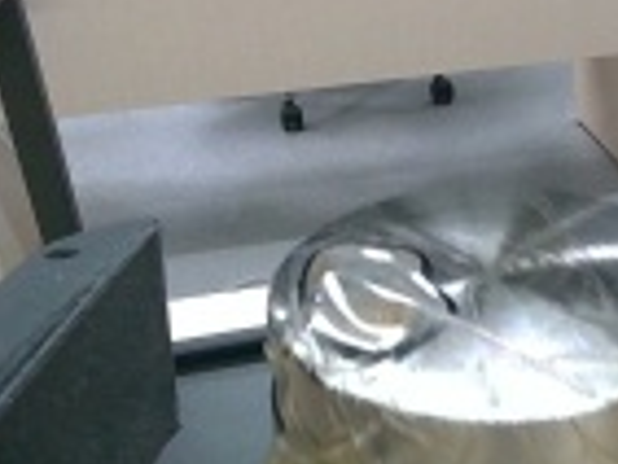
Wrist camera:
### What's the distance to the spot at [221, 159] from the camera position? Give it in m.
2.228 m.

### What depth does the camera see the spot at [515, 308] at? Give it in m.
Somewhere near 0.108 m.

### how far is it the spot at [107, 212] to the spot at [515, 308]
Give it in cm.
The distance is about 197.8 cm.

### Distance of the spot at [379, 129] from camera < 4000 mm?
yes

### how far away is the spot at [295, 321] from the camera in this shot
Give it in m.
Roughly 0.110 m.

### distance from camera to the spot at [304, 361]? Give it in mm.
Looks like 104 mm.

